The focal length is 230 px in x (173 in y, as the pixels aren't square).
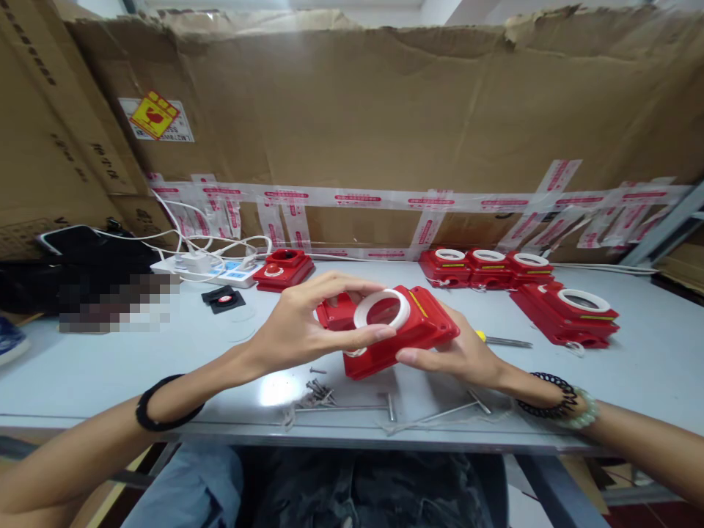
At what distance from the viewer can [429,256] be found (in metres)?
0.477

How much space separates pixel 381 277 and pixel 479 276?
183 mm

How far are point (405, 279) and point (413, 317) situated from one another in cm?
30.7

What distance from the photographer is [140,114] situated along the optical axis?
36.1 centimetres

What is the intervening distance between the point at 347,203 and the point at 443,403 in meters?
0.398

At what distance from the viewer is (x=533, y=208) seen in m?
0.423

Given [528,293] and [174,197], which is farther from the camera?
[174,197]

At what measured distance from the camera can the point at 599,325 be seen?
0.305 metres

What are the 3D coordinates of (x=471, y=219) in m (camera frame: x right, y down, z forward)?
(0.232, -0.114, 0.446)

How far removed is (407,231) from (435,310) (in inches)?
12.66

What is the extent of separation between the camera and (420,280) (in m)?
0.474

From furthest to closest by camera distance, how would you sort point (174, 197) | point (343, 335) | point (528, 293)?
point (174, 197), point (528, 293), point (343, 335)

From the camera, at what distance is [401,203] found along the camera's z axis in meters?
0.419

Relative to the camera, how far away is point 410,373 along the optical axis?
0.274 meters

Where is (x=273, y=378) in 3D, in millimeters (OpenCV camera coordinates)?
(-89, 173, 267)

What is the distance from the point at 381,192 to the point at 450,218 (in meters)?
0.148

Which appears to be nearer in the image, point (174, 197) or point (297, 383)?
point (297, 383)

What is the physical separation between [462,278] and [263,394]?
38.6cm

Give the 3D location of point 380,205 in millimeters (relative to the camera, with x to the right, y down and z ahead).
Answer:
(53, -143, 423)

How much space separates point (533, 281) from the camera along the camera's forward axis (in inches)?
16.70

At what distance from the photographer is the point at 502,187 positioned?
1.306 feet

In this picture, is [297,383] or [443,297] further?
[443,297]

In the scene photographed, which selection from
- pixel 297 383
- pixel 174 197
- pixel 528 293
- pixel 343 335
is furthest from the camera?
pixel 174 197
